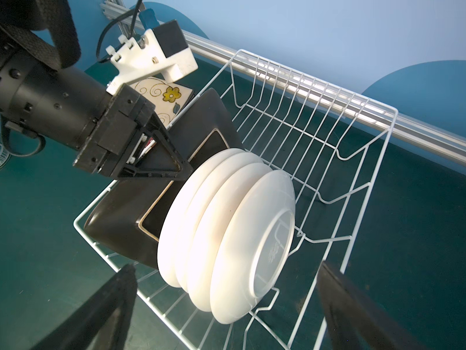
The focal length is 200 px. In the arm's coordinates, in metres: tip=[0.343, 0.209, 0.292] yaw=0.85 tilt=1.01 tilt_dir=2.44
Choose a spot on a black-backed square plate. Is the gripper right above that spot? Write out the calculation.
Black-backed square plate: pixel (123, 218)
Spot straight below the gripper: (225, 279)
Error right in the image ~ -0.100 m
Error up in the image ~ 0.050 m
Image right, in the arm's axes = (cos(yaw), sin(yaw)) = (cos(0.85), sin(0.85)) = (0.660, 0.751)
Image up, in the arm's axes = (-sin(yaw), cos(yaw)) = (-0.751, 0.660)
Move = error right * image right + error up * image up = -0.100 * (0.660, 0.751) + 0.050 * (-0.751, 0.660) = (-0.104, -0.042) m
New position = tip + move = (0.343, 0.209) + (-0.104, -0.042) = (0.239, 0.167) m
Length of the move = sqrt((-0.104)**2 + (-0.042)**2) = 0.112 m
Lined up (within 0.02 m)? 0.112 >= 0.02, so no
